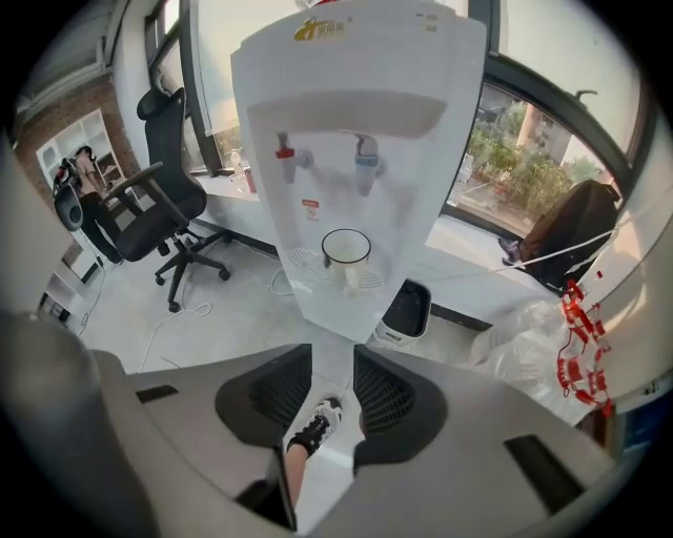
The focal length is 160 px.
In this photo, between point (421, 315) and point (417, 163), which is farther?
point (421, 315)

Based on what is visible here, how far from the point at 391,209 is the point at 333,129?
0.129m

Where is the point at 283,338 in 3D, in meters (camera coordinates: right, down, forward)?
(-0.240, 0.327, 0.670)

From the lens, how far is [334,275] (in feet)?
0.830

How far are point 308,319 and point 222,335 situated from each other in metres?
0.460

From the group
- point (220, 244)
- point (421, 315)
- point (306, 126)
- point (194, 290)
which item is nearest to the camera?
point (306, 126)

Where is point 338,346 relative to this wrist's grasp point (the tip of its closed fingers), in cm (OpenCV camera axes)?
(1.6, 28.6, 53.4)

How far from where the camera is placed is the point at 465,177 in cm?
49.3

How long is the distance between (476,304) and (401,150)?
74.5cm

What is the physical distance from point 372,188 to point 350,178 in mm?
35

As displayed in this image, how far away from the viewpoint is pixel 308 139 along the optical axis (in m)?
0.184

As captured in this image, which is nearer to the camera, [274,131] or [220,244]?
[274,131]

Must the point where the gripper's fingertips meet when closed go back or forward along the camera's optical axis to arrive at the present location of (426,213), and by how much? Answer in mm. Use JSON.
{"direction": "forward", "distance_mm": 71}

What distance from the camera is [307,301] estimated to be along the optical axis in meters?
0.539

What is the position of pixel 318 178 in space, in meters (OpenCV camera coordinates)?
(-0.028, -0.141, 0.229)

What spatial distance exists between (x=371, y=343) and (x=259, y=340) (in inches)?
20.12

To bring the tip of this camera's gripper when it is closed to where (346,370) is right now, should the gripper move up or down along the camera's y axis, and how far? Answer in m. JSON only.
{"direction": "down", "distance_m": 0.363}

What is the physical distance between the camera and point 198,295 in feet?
2.598

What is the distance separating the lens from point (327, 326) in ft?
2.125

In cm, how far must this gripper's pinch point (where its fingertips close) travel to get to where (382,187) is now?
18.9

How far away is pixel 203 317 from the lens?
27.95 inches

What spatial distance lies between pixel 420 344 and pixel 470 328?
327 millimetres

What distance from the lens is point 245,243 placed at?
107.2cm

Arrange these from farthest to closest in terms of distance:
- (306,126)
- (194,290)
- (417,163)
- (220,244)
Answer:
1. (220,244)
2. (194,290)
3. (306,126)
4. (417,163)

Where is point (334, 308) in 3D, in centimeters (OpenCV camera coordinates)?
(-0.3, 12.9, 49.0)

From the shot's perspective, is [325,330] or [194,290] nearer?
[325,330]

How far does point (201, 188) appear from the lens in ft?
2.179
